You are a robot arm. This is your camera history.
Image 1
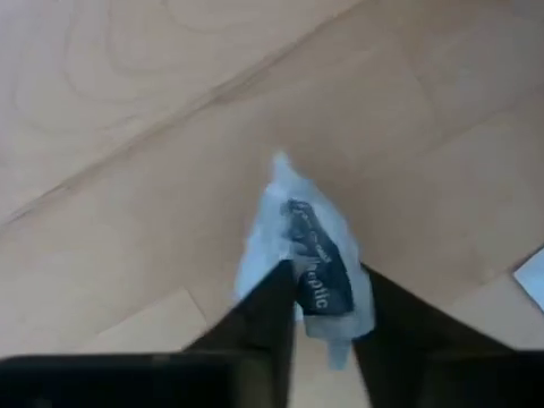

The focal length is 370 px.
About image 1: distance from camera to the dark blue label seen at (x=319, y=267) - 9.1cm.
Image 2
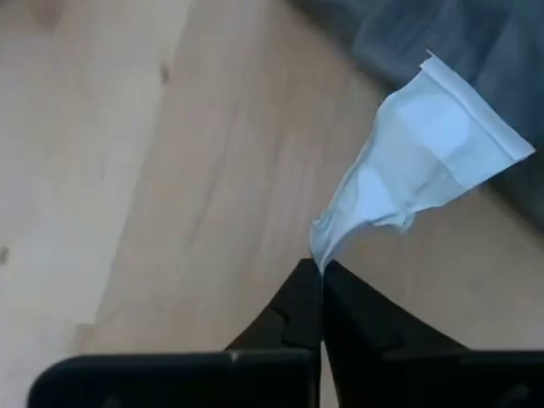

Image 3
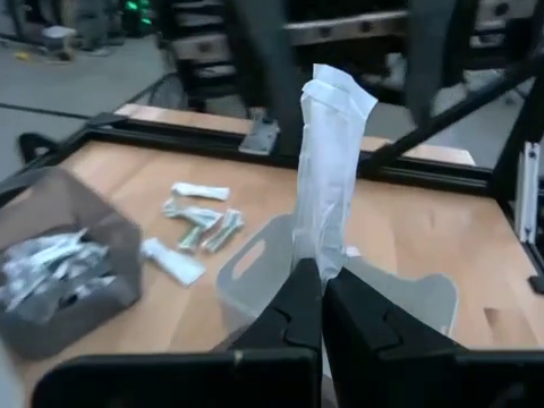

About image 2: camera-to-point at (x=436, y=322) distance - 12.3cm.
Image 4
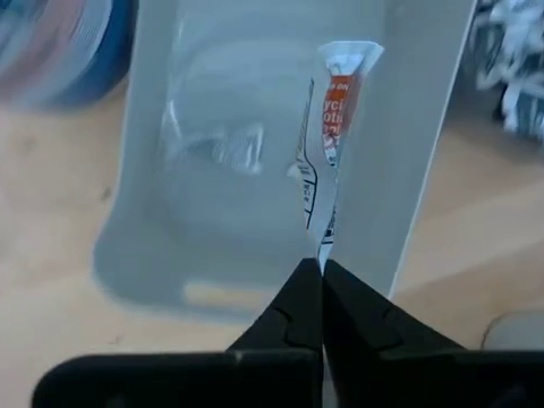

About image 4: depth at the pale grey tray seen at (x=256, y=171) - 22.8cm.
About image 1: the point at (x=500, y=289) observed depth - 10.5cm.
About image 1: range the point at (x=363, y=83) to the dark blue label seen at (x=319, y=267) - 4.9cm.
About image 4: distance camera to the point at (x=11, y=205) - 22.3cm.
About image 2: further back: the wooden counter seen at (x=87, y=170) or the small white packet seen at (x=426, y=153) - The wooden counter.
